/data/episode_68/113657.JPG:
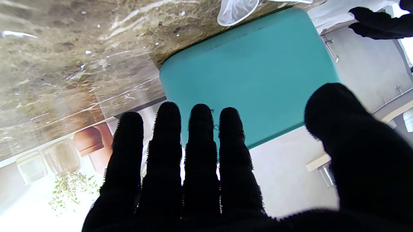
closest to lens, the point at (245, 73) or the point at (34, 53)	the point at (34, 53)
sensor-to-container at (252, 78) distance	21.9 centimetres
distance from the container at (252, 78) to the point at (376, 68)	91.8 centimetres
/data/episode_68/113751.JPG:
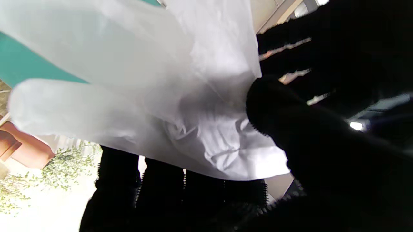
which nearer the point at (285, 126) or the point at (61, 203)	the point at (285, 126)
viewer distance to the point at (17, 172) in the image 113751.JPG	50.5 centimetres
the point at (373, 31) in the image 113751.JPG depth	11.5 centimetres
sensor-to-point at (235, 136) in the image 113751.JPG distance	10.6 centimetres
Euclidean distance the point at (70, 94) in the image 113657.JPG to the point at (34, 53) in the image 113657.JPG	10.5 centimetres
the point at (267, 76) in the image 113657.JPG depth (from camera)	22.0 centimetres
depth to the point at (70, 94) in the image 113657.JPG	21.8 centimetres
